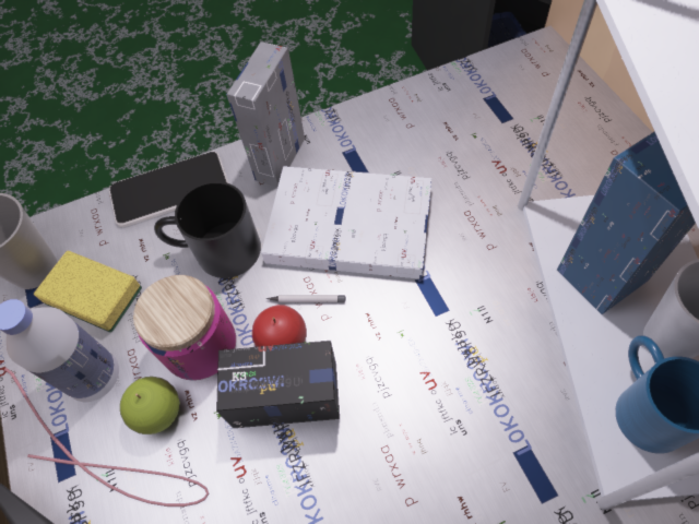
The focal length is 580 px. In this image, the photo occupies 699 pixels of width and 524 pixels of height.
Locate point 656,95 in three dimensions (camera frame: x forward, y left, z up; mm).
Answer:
(420, -221, 120)

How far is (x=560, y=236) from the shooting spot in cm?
72.6

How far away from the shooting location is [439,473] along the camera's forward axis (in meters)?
0.606

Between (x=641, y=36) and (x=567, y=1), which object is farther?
(x=567, y=1)

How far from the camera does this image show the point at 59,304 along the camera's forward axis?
2.298ft

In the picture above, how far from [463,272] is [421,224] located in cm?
7.9

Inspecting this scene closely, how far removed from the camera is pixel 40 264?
2.376 ft

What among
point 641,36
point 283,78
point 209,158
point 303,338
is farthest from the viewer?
point 209,158

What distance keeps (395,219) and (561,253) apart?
0.206 metres

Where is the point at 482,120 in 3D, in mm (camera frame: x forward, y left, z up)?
(839, -190, 203)

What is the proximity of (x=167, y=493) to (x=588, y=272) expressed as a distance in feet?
1.680

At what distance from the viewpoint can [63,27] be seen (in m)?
2.130

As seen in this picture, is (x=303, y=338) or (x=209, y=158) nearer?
(x=303, y=338)

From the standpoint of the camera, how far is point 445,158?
80.9cm

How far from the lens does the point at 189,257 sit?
2.479 ft

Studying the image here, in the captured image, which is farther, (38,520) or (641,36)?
(38,520)

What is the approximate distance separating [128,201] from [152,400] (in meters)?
0.310

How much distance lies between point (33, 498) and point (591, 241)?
2.127ft

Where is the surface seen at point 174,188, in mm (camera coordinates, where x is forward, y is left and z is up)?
(802, 240, 101)

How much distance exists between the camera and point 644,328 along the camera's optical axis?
0.656m

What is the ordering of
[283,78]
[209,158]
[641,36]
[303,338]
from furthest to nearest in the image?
[209,158] → [283,78] → [303,338] → [641,36]

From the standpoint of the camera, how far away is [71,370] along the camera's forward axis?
59.9 cm

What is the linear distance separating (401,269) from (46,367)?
0.394 metres
